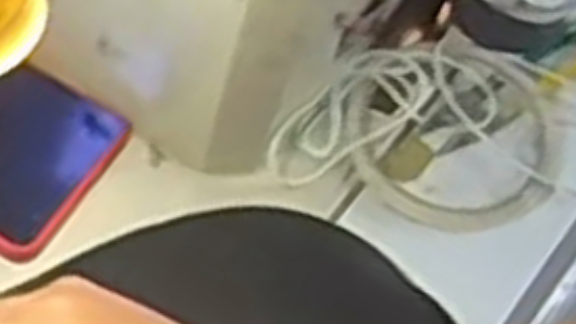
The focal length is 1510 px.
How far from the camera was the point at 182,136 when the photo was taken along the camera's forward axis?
617mm

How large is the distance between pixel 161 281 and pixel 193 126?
66 mm

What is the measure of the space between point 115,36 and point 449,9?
6.45 inches

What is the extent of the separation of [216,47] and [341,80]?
0.308 feet

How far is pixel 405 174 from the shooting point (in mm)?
633

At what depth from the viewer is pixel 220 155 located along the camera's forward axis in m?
0.62

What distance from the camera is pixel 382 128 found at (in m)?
0.64

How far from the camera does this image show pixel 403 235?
614 mm

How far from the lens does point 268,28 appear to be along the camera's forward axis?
0.54 metres

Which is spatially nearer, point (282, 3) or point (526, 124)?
point (282, 3)

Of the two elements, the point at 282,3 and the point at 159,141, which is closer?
the point at 282,3

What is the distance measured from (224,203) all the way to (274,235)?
24mm

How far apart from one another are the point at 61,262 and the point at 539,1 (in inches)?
10.11

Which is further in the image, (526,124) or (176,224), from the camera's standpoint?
(526,124)

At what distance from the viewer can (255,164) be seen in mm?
615

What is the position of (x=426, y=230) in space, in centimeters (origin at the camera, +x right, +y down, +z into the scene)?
(5.6, 2.8, 61.6)

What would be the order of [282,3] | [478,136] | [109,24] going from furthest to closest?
[478,136]
[109,24]
[282,3]

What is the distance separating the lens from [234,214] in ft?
1.96

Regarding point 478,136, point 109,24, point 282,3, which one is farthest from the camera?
point 478,136

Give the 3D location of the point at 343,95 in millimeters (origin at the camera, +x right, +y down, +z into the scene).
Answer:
(23, -28, 642)

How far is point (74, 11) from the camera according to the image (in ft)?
1.92

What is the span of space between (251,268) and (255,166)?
46mm

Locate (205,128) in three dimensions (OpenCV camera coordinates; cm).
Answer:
(-3.3, -1.3, 60.7)
